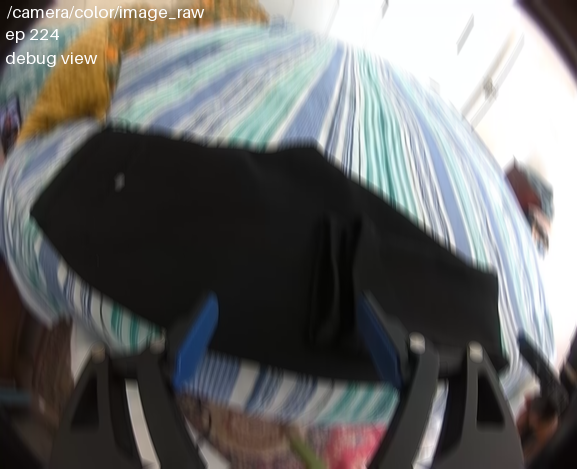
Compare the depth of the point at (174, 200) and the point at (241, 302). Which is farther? the point at (174, 200)
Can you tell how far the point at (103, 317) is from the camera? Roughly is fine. 0.13m
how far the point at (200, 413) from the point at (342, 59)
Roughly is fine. 1.37m
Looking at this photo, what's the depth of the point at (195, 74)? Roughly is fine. 0.35m
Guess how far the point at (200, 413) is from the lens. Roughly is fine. 0.42m
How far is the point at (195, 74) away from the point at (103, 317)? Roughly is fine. 0.47m
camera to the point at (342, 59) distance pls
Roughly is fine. 0.72m
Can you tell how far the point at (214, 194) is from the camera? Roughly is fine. 0.19m
